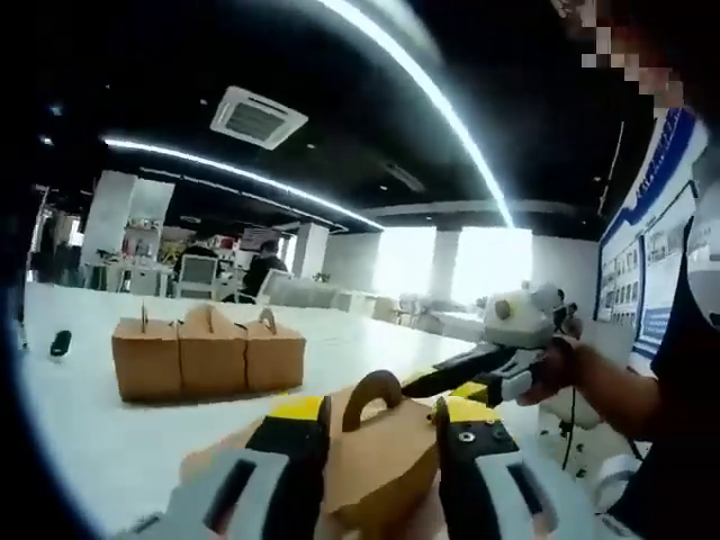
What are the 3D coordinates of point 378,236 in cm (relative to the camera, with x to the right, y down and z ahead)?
(0.5, -128.8, 568.3)

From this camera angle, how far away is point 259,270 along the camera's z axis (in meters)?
2.303

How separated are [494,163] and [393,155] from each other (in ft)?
4.333

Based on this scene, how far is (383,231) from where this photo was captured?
566.8 cm

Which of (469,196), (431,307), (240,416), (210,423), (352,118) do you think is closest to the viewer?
(210,423)

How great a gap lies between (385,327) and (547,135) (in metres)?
2.502

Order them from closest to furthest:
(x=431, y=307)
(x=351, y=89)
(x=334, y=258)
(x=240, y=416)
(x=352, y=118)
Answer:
(x=240, y=416), (x=351, y=89), (x=352, y=118), (x=431, y=307), (x=334, y=258)

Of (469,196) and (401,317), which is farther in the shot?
(401,317)

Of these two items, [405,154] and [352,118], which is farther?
[405,154]

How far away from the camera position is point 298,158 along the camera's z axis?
9.481 feet

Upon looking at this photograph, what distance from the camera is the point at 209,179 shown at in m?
3.299

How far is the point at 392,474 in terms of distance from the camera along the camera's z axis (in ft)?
0.319

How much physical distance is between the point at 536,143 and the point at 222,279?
4121mm

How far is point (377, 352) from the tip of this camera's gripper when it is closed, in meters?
0.533

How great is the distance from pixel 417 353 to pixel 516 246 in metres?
4.075

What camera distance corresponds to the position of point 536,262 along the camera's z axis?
3.544 metres

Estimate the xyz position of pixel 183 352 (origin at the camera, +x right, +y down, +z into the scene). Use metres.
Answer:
(-0.238, 0.077, 0.211)

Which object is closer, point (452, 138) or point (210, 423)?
point (210, 423)

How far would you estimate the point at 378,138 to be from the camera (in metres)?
2.415

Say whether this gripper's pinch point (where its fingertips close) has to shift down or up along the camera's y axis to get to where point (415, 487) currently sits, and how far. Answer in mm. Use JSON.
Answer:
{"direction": "down", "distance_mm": 85}

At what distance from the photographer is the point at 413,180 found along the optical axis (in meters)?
3.383

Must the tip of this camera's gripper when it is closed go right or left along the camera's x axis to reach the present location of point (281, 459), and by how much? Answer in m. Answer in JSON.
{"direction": "left", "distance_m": 0.028}

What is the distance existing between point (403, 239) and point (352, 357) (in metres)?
5.035

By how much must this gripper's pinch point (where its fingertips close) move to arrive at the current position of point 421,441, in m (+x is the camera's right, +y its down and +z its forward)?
(0.030, 0.048, 0.005)

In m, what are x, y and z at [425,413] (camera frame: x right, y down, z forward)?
(0.038, 0.098, 0.169)

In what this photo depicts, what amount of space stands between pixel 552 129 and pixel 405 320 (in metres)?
4.062

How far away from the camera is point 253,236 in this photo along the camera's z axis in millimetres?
2878
